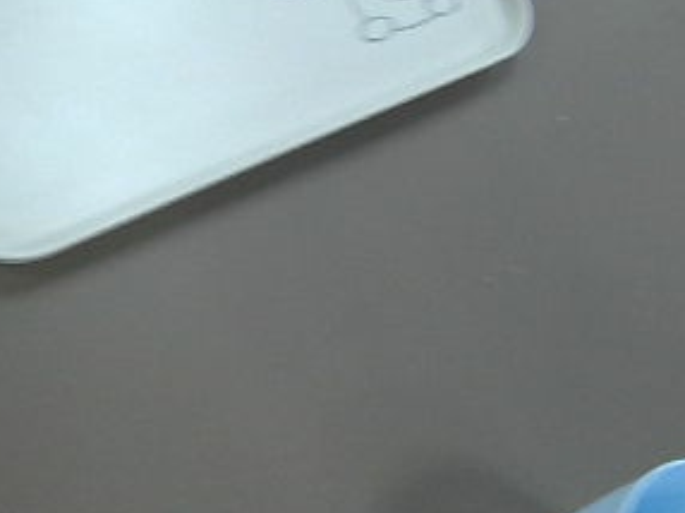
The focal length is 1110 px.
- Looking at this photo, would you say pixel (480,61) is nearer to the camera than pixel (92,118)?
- No.
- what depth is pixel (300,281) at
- Seen from the camera, pixel (300,281) lies at a depth of 0.384m.
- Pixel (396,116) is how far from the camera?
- The distance from the camera to pixel (396,116) is 0.436m.
